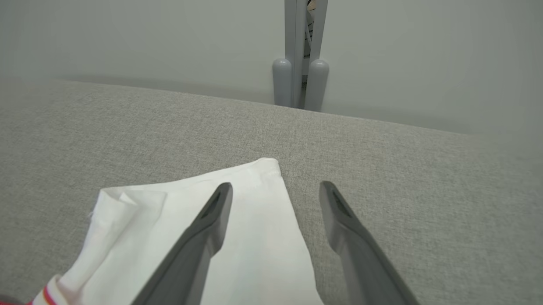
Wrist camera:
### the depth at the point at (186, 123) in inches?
7.7

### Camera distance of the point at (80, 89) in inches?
10.0

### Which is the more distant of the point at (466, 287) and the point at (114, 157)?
point at (114, 157)

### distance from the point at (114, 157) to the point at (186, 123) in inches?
2.5

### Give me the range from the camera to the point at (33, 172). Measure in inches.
6.7

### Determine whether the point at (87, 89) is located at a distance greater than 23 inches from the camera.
No.

